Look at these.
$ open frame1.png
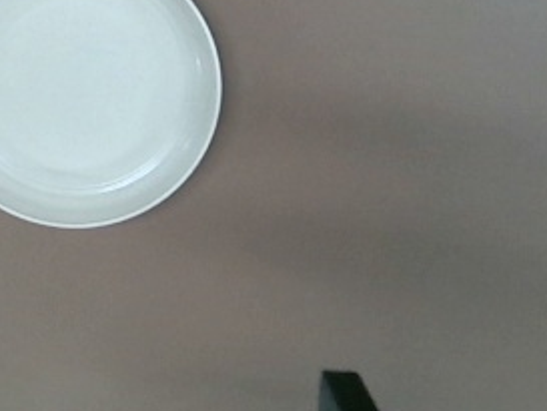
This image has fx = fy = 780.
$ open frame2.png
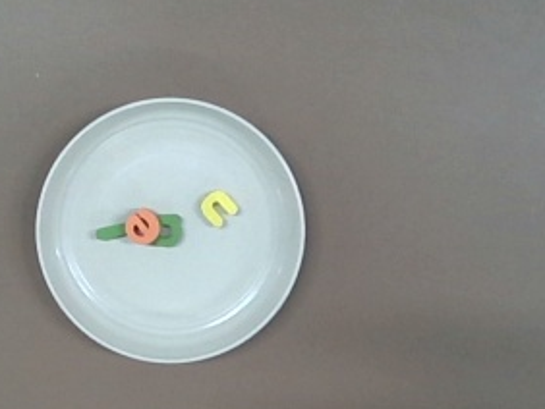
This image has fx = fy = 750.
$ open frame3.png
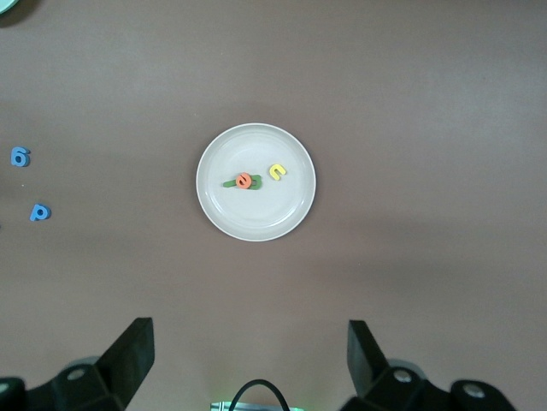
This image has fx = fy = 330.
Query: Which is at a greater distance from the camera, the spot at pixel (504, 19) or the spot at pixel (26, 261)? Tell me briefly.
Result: The spot at pixel (26, 261) is the farther one.
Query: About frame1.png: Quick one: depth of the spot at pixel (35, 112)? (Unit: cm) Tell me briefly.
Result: The depth is 52.6 centimetres.
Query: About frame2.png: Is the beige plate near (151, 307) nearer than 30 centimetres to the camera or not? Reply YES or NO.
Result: NO.
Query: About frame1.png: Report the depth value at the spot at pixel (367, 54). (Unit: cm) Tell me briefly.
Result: Maybe 55.3 centimetres.
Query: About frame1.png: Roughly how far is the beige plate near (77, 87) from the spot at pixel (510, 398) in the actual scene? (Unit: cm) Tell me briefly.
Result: It's about 41.7 centimetres.
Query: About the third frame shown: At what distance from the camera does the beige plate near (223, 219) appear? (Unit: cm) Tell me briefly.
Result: 57.7 centimetres, roughly.
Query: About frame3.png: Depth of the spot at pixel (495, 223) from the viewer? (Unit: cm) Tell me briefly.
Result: Around 57.6 centimetres.
